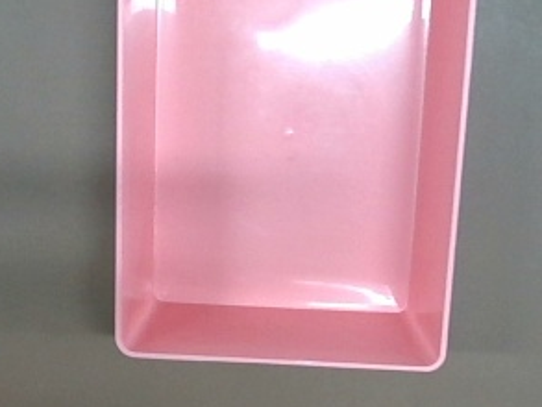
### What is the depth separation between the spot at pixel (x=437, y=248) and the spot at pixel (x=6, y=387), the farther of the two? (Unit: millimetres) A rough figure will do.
94 mm.

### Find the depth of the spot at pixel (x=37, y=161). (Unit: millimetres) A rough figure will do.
601 mm.

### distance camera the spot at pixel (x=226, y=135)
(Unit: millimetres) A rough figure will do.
595 mm.

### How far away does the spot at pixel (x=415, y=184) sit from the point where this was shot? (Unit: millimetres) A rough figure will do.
598 mm.

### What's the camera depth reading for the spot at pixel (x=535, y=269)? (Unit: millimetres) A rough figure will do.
611 mm.

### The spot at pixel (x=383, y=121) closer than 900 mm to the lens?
Yes.

